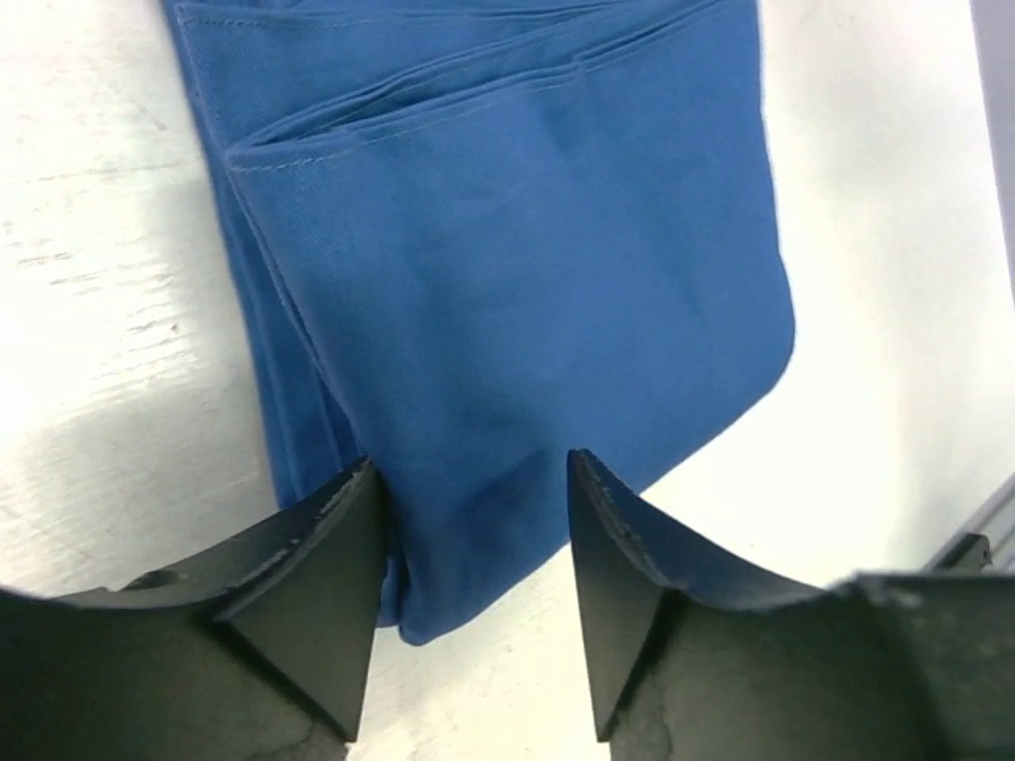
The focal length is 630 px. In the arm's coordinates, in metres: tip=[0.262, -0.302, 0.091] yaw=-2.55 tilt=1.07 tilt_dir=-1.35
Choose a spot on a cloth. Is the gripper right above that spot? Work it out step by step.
Cloth: pixel (498, 210)
Going straight down, the gripper lands at: (444, 456)
Offset right in the image ≈ 0.013 m
Offset up in the image ≈ 0.068 m
Image right, in the arm's axes = (cos(yaw), sin(yaw)) = (cos(-2.55), sin(-2.55)) = (-0.830, -0.558)
Image up, in the arm's axes = (-sin(yaw), cos(yaw)) = (0.558, -0.830)
Move = offset right × image right + offset up × image up = 0.013 × (-0.830, -0.558) + 0.068 × (0.558, -0.830) = (0.027, -0.064) m
New position = tip + move = (0.262, -0.302) + (0.027, -0.064) = (0.289, -0.366) m
Length of the move = √(0.027² + (-0.064)²) = 0.069 m
Lined up (within 0.02 m)? 0.069 ≥ 0.02, so no
